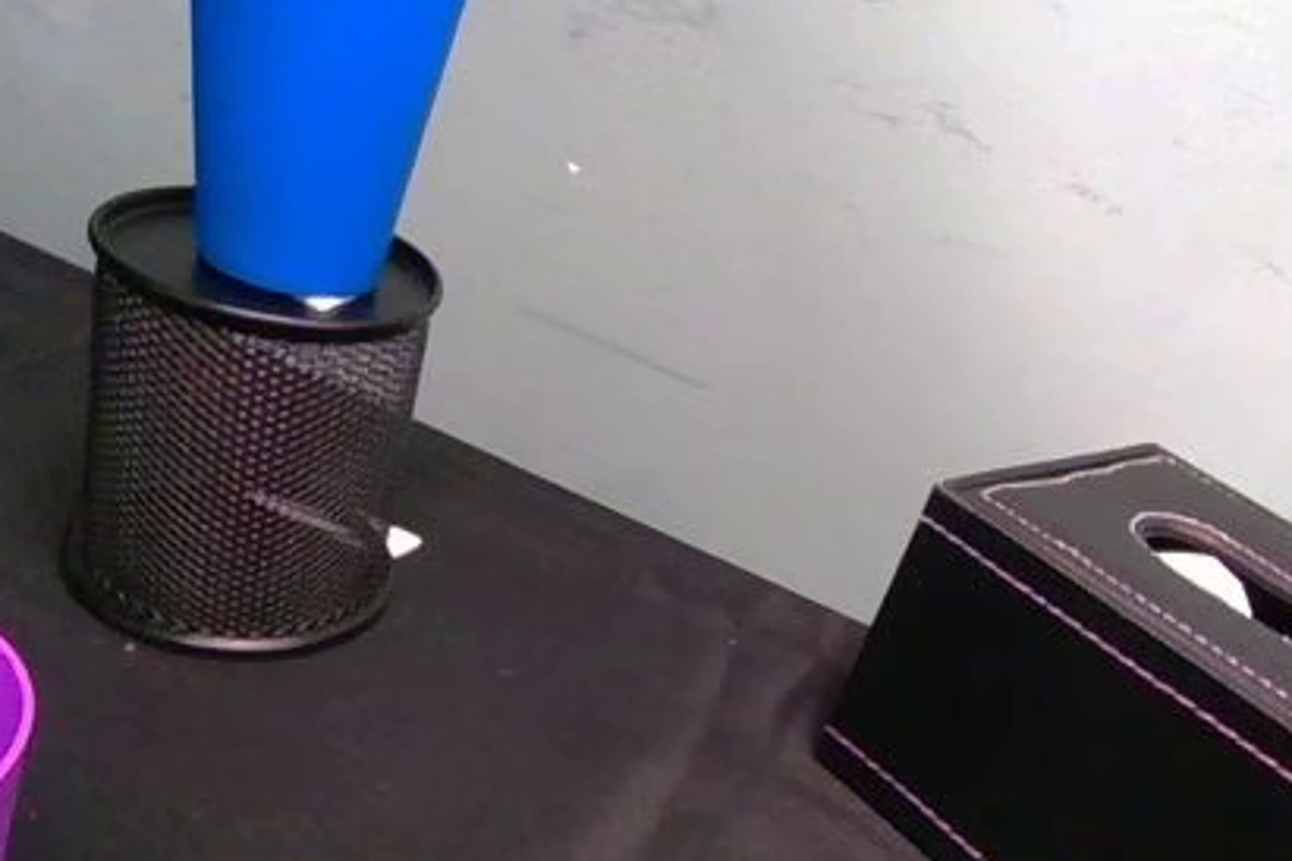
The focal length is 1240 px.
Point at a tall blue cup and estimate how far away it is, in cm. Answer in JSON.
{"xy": [325, 10], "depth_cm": 25.7}
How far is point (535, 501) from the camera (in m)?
0.444
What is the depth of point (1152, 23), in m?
0.567
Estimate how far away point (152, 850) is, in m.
0.262
